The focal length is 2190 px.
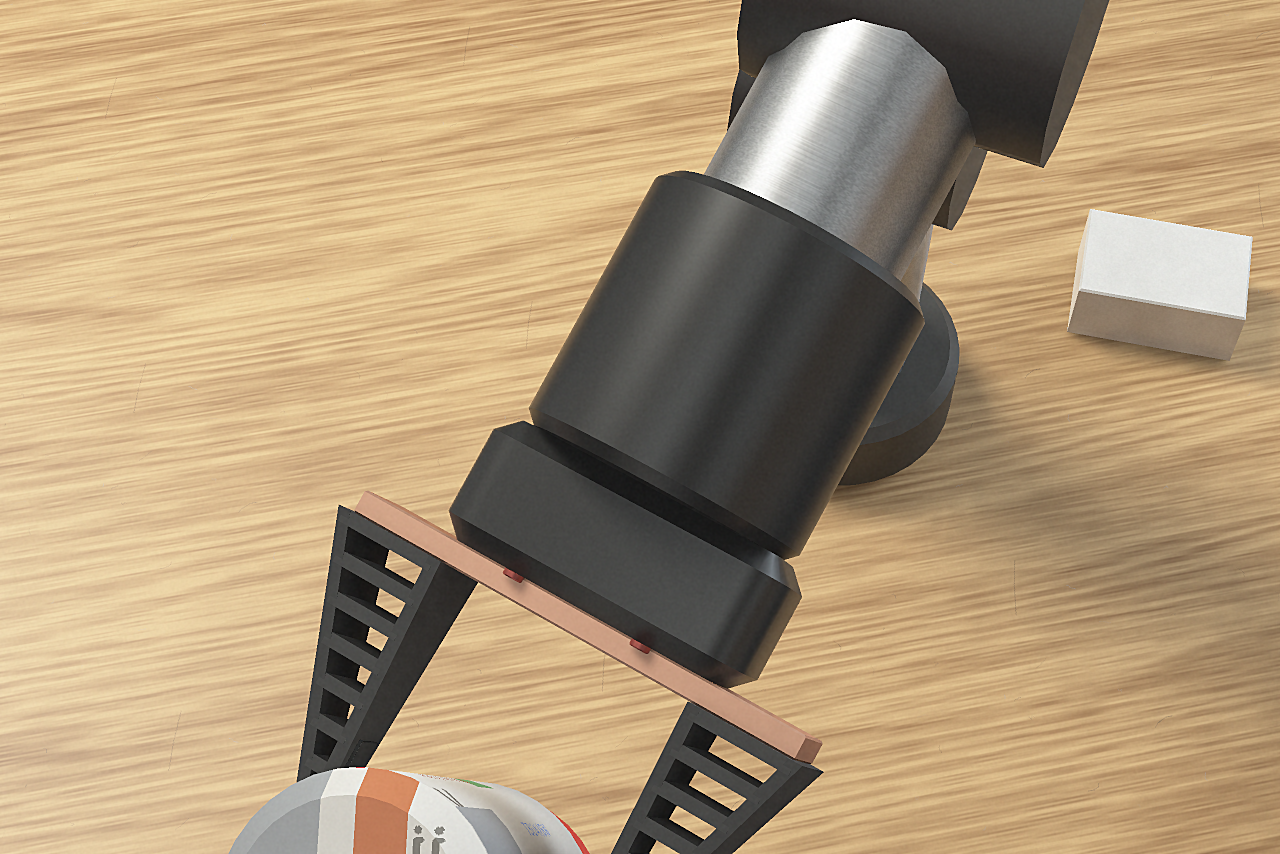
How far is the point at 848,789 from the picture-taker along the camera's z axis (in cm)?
74.8

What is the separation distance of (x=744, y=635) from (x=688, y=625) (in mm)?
12

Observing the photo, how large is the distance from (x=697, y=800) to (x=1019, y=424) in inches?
15.25

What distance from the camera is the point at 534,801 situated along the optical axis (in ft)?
1.729

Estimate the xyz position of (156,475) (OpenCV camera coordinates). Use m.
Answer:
(-0.180, 0.018, 0.817)

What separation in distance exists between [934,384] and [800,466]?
1.075 feet

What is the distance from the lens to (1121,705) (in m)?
0.767

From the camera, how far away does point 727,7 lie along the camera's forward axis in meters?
0.953

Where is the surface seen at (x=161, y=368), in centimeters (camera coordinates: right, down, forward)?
(-18.4, -2.3, 84.4)

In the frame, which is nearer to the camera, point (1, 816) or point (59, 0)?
point (1, 816)

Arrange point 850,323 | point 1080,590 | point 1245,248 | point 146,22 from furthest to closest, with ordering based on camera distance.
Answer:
point 146,22 → point 1245,248 → point 1080,590 → point 850,323

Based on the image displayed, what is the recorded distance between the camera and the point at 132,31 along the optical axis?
943 millimetres

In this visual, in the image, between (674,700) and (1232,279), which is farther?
(1232,279)

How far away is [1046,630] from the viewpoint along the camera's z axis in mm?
783

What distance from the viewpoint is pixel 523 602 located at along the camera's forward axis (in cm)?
49.6

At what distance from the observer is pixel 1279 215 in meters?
0.890

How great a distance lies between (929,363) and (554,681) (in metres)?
0.180
